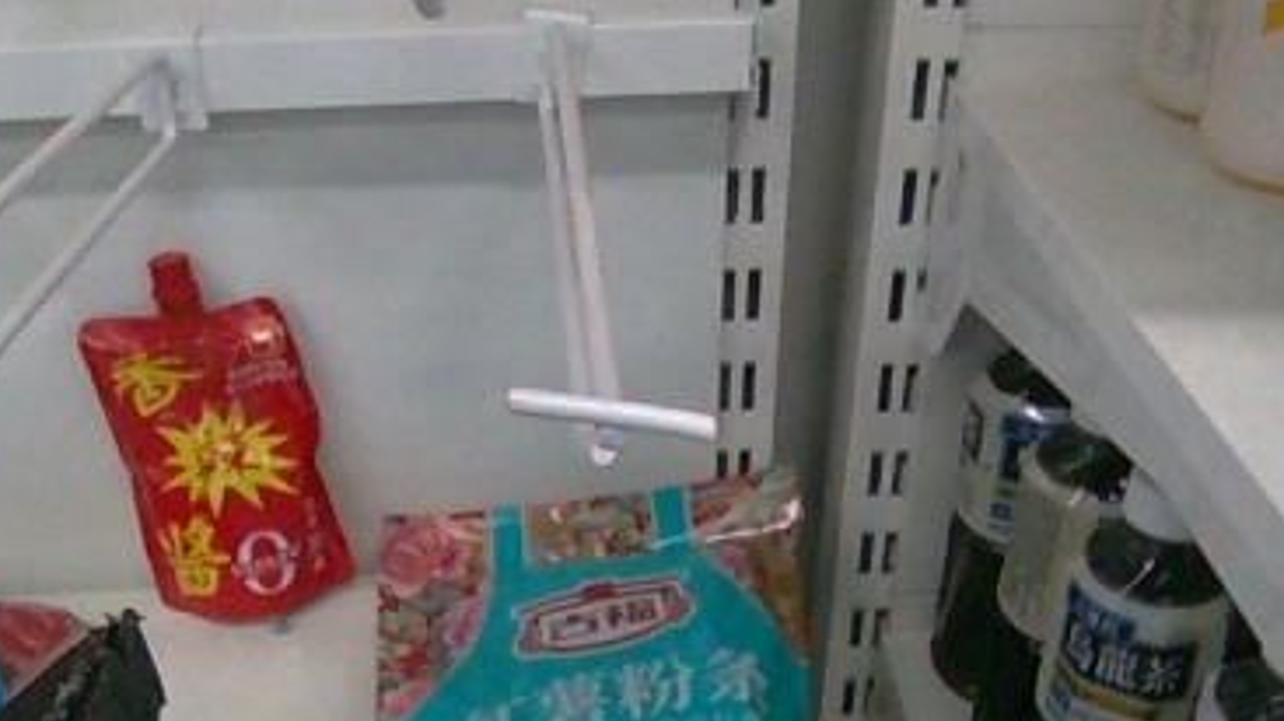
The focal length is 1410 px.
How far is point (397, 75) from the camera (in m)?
0.54
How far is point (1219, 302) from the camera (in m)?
0.41
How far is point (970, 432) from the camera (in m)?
0.64
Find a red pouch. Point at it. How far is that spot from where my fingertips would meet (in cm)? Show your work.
Where the fingertips would meet: at (720, 694), depth ≈ 10.0 cm
Red pouch: at (204, 386), depth ≈ 61.5 cm
Ahead = object depth - fingertip depth = 61.5 - 10.0 = 51.5 cm
Right of the fingertips ≈ -18.1 cm
Down from the fingertips ≈ -1.9 cm
Straight-line distance = √(ahead² + right² + down²) = √(51.5² + (-18.1)² + (-1.9)²) = 54.6 cm
